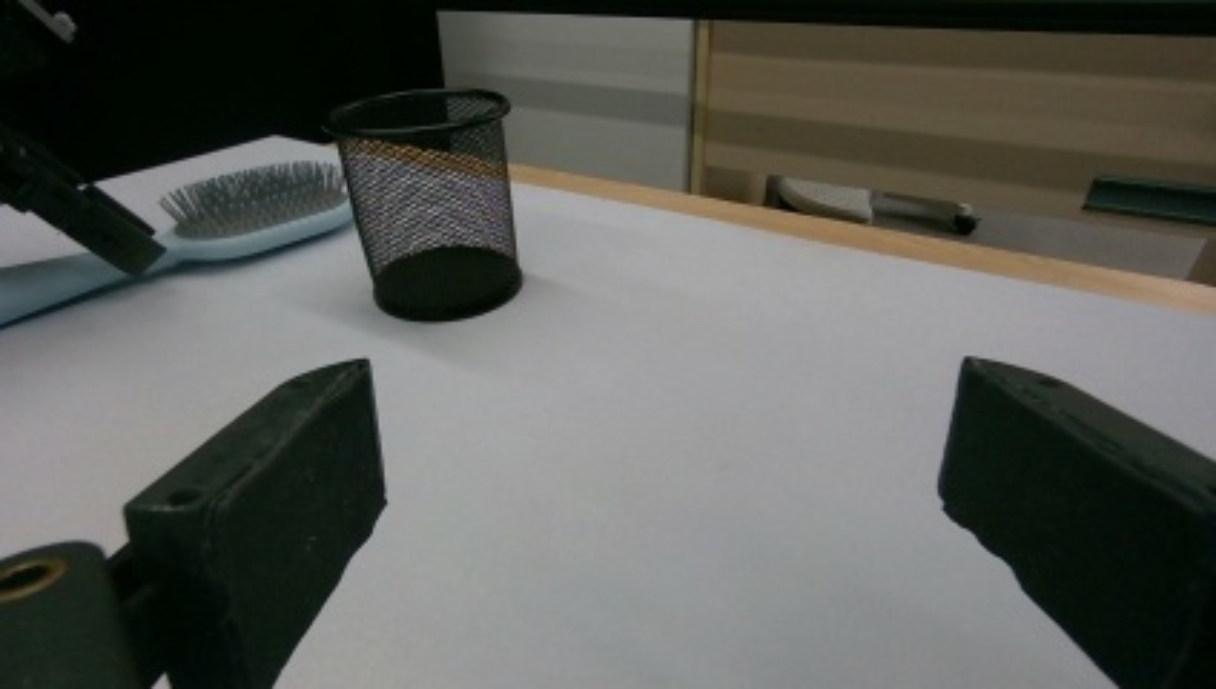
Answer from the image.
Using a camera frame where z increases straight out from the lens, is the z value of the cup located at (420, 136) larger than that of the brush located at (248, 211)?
No.
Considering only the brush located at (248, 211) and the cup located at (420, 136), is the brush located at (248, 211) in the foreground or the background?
The background.
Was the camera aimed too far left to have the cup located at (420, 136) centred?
No.
